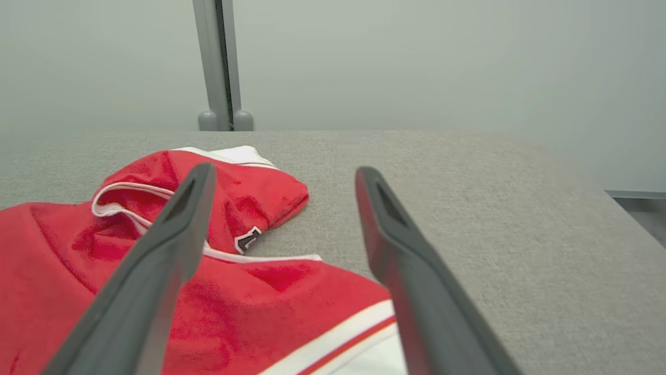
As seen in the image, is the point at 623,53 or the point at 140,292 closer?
the point at 140,292

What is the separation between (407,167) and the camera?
0.37 metres

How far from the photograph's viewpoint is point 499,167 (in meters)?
0.38

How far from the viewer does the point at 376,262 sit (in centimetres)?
8.9

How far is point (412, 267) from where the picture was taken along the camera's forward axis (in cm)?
7.9

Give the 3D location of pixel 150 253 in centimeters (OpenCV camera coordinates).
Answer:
(-3.9, 1.4, 7.4)

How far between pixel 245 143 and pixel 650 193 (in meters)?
0.95

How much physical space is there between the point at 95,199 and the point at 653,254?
1.377ft

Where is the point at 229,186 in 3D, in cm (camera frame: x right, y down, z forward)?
(-7.8, -0.1, 26.3)

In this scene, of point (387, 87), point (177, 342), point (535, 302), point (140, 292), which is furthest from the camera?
point (387, 87)

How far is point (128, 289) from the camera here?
66mm

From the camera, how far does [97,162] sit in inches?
13.41

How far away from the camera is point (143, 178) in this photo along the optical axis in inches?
9.48

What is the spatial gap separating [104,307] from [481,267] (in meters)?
0.26

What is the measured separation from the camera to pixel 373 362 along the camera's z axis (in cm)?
18.6

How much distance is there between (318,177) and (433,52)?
42.0 centimetres

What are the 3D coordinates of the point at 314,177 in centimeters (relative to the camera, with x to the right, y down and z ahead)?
(-1.8, -1.0, 34.0)

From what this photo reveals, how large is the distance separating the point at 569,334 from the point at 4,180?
0.48 meters

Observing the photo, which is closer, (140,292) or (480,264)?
(140,292)

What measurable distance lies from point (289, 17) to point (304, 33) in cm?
3.8

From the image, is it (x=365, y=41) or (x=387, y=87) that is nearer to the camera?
(x=365, y=41)

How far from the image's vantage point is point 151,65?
23.81 inches

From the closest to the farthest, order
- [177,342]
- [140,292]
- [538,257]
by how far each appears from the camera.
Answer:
[140,292], [177,342], [538,257]
